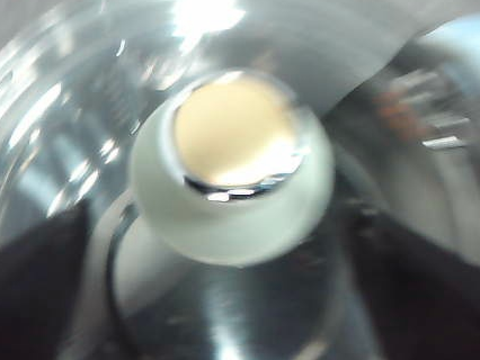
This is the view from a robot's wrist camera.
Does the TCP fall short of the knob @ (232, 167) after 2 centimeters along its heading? Yes
